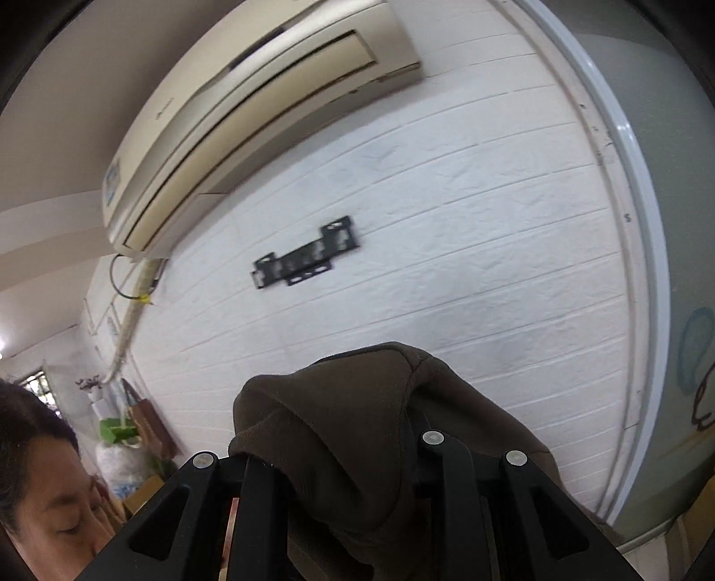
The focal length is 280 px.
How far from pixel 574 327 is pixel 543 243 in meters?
0.158

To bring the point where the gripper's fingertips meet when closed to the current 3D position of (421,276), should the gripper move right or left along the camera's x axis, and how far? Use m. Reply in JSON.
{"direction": "right", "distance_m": 0.104}

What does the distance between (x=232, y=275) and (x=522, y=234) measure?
1.992 feet

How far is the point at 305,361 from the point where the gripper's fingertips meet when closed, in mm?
469

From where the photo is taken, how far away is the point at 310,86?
32.3 cm

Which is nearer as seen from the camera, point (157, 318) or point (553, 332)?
point (553, 332)

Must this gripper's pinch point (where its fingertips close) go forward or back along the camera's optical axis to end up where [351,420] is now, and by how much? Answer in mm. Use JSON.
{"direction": "back", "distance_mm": 42}

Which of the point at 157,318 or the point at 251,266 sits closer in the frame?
the point at 251,266

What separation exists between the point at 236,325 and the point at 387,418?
2.058 feet

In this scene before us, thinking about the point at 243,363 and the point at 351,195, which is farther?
the point at 243,363

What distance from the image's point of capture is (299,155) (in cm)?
47.0

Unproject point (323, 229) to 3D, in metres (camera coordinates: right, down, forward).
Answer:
(-0.063, -0.146, 0.489)

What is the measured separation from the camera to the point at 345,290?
50.5cm

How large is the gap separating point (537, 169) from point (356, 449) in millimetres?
472

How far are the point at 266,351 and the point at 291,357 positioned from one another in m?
0.073

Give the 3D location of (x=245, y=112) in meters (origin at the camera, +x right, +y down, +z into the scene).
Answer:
(-0.190, -0.332, 0.350)

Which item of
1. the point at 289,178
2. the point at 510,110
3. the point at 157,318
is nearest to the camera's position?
the point at 510,110

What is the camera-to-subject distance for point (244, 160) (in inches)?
18.02

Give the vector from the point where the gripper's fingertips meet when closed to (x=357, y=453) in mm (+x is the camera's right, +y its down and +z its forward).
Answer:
(-1, 10, -50)

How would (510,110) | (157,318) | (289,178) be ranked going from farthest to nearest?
(157,318) → (289,178) → (510,110)

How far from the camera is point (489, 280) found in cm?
41.0

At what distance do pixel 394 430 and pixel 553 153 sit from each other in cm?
48.8

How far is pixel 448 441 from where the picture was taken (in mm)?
79

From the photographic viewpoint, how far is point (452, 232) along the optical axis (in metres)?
0.414

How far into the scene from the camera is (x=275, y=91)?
0.324m

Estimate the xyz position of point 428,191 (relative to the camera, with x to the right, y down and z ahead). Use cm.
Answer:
(11.5, -19.1, 40.9)

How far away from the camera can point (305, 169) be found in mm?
473
